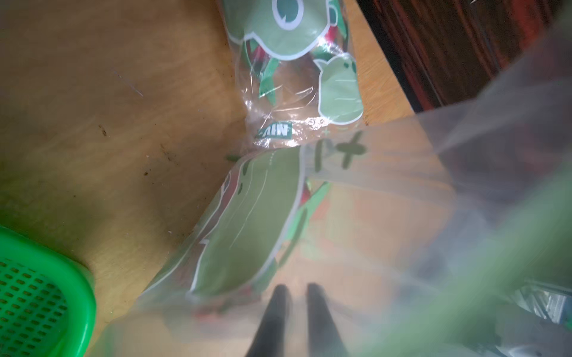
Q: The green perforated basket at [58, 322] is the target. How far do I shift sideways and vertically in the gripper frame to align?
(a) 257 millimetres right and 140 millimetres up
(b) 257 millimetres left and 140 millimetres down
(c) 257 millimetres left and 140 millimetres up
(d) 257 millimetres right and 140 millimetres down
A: b
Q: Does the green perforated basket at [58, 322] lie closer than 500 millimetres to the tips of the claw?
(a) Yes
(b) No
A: a
